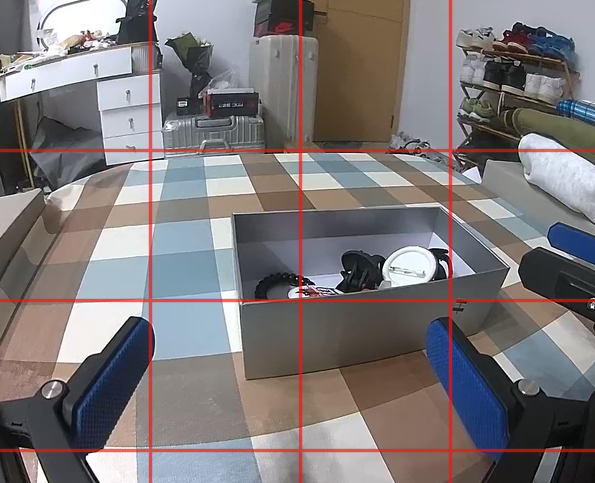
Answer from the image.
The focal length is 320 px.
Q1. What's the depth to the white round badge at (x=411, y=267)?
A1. about 22.2 cm

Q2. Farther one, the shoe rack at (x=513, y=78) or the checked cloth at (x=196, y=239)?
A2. the shoe rack

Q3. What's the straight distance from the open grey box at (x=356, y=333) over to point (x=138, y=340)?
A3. about 12.2 cm

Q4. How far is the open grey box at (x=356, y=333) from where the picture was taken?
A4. about 17.7 cm

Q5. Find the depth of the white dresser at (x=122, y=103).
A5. about 132.6 cm

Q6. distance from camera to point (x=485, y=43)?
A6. about 115.9 cm

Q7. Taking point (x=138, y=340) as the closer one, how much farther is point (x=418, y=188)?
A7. about 38.7 cm

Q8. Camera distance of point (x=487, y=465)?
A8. about 12.6 cm

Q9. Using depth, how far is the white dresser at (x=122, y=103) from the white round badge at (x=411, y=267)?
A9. about 162.0 cm

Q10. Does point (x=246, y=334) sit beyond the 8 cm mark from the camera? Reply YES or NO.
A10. YES

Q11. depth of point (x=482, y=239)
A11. about 35.1 cm

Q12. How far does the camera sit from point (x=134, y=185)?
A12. about 42.0 cm

